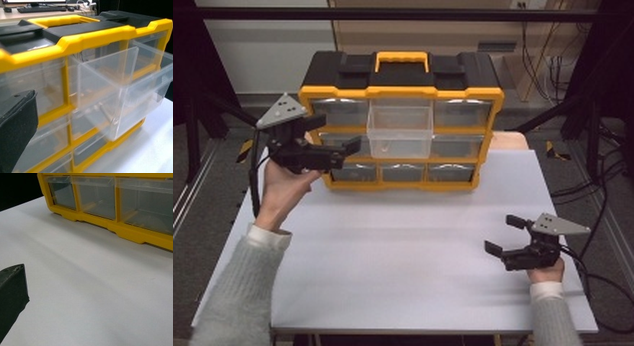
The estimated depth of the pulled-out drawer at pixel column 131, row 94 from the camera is fifteen centimetres.
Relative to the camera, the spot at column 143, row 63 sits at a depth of twenty-five centimetres.
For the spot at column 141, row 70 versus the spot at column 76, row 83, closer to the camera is the spot at column 76, row 83.
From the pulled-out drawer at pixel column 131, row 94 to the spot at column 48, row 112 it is twelve centimetres.
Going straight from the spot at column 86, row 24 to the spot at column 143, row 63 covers eleven centimetres.
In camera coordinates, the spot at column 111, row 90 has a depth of fifteen centimetres.
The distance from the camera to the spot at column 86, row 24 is twenty-five centimetres.
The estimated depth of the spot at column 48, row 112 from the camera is twenty-two centimetres.
